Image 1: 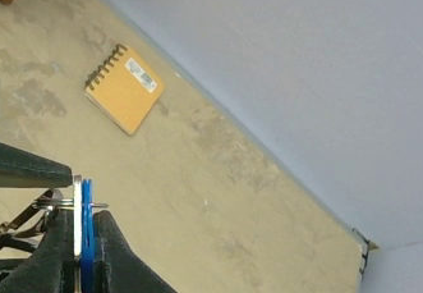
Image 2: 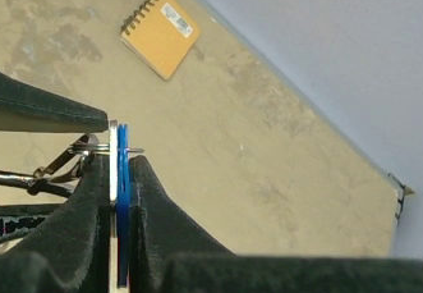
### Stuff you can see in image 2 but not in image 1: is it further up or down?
Down

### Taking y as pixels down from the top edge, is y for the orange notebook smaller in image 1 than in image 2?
No

